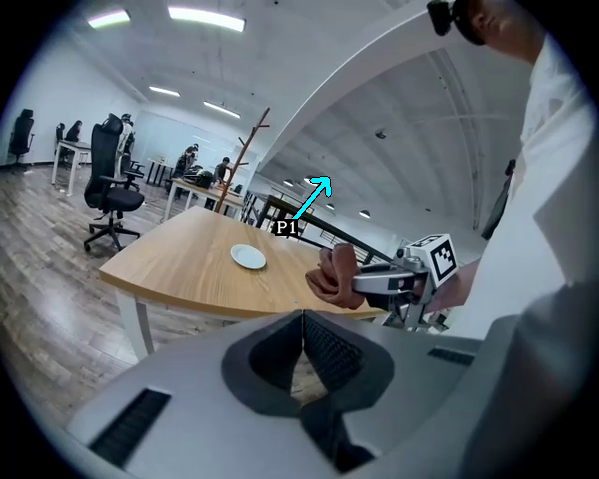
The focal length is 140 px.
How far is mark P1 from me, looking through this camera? 5.46 m
